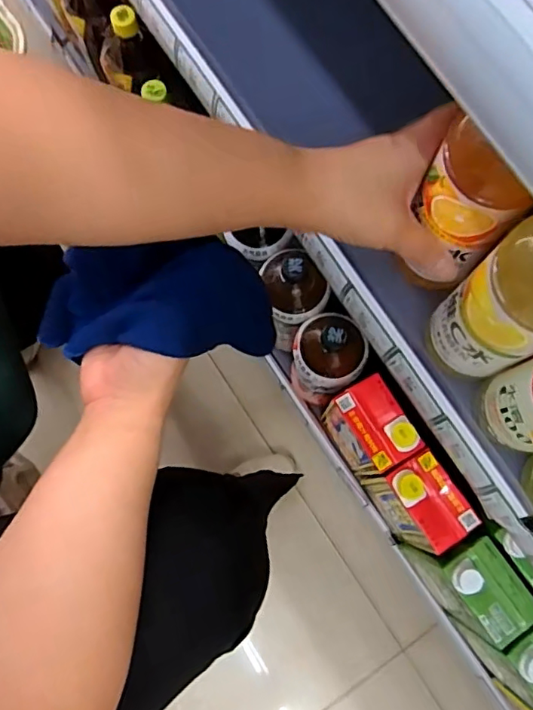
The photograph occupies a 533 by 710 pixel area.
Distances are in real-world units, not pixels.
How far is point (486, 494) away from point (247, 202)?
28.5 centimetres

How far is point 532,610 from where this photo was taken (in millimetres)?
512

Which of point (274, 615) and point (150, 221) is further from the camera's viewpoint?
point (274, 615)

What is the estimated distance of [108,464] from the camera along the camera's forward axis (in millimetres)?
325

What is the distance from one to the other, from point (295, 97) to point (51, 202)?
0.364 m

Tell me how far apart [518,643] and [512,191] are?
1.433 ft

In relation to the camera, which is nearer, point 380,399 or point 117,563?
point 117,563

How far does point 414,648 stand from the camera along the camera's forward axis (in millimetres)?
777

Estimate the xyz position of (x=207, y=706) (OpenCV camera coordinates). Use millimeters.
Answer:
(-87, 524, 802)

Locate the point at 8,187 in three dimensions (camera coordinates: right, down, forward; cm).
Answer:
(-12.1, -7.9, 26.2)

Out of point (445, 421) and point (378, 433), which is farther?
point (378, 433)

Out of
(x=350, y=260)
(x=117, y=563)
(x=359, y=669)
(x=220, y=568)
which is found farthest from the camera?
(x=359, y=669)

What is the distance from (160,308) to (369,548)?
25.09 inches

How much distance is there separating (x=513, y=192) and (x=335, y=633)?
29.14 inches

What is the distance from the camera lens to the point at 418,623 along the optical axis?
79.3cm

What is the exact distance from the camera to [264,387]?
89.2cm

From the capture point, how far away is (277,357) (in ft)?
2.512

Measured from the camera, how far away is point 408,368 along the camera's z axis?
43.0 cm

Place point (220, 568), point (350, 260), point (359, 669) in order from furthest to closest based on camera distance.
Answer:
point (359, 669) → point (350, 260) → point (220, 568)

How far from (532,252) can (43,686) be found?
1.064 ft

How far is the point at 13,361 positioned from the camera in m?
0.583

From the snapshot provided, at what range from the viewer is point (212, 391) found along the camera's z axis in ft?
2.972

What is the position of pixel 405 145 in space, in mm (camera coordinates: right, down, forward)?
(86, -130, 336)
